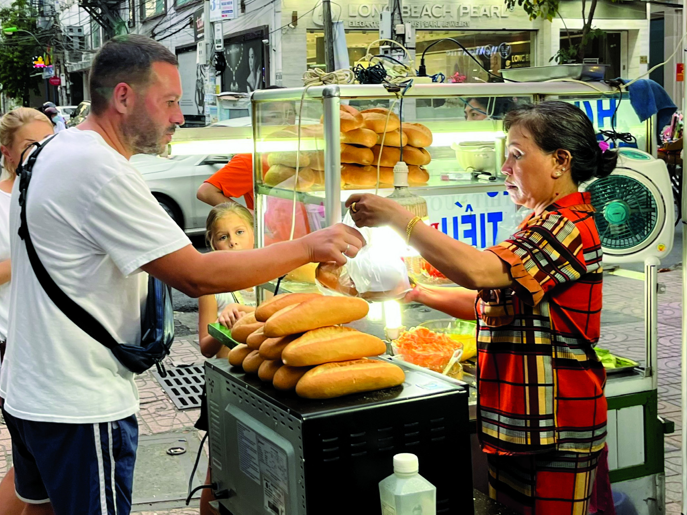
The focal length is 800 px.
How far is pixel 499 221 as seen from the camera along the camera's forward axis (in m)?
3.64

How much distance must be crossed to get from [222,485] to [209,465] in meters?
0.61

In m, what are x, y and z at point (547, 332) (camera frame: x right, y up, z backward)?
(0.63, -0.23, -2.48)

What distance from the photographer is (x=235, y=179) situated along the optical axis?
18.7 ft

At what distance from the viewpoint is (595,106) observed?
11.9ft

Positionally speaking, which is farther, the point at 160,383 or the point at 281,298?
the point at 160,383

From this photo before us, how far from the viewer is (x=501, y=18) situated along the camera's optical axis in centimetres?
2165

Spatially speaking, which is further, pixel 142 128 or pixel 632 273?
pixel 632 273

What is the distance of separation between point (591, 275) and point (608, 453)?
1141 mm

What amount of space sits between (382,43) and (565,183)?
6.20 ft

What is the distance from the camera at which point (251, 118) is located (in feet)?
12.0

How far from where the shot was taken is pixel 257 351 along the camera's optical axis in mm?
2369

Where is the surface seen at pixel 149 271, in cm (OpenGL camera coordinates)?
(-55, -4, -226)

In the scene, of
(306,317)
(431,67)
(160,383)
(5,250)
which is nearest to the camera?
(306,317)

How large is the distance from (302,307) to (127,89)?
32.5 inches

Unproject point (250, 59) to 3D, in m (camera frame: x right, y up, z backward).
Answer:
(-2.63, 5.61, -22.68)

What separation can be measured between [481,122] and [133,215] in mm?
1965

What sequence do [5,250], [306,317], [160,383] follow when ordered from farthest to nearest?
[160,383] → [5,250] → [306,317]

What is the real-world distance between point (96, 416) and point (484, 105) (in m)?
2.14

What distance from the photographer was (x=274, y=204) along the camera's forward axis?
3648mm

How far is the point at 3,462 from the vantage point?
4995 millimetres

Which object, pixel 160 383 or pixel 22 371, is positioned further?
pixel 160 383

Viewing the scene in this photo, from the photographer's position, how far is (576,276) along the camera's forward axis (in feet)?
7.92
